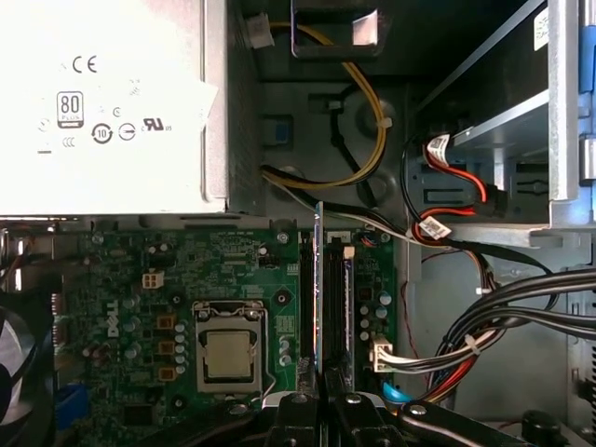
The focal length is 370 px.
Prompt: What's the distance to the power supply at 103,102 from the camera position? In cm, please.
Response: About 12.1 centimetres

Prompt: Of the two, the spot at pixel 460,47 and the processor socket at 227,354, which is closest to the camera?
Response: The spot at pixel 460,47

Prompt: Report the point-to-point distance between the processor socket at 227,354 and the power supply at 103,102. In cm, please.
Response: About 19.1 centimetres

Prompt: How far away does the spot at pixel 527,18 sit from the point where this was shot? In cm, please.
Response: About 13.8 centimetres

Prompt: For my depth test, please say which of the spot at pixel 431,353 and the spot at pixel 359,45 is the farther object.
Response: The spot at pixel 431,353

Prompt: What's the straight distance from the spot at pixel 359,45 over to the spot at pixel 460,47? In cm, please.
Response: About 11.8 centimetres

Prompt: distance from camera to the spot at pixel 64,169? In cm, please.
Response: About 12.1 centimetres

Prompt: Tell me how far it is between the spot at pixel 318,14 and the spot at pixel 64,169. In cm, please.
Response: About 9.9 centimetres

